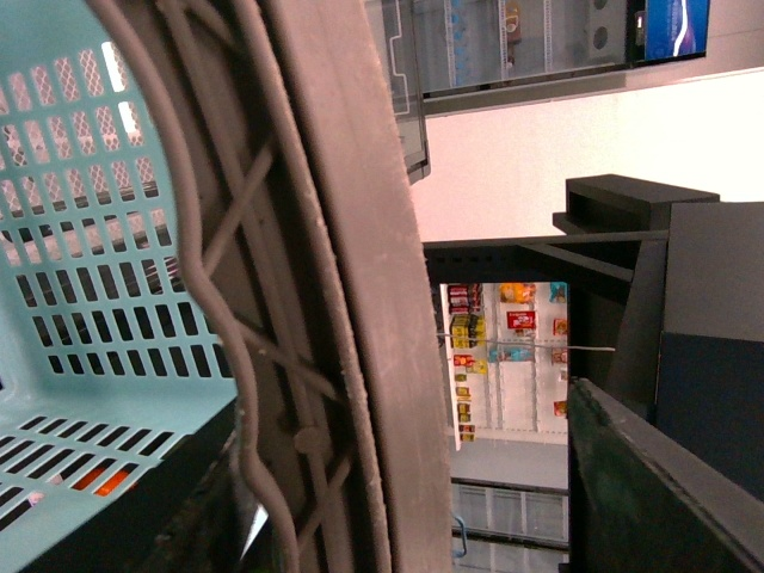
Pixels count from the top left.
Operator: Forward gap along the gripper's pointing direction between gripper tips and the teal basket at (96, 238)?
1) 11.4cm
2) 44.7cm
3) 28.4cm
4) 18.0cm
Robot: 4)
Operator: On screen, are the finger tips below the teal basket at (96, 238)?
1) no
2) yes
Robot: 2)
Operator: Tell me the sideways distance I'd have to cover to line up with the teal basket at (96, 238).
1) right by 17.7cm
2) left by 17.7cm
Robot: 2)
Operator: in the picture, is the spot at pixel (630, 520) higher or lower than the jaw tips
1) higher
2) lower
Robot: 2)
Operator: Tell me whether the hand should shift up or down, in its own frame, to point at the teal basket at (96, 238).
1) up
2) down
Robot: 2)
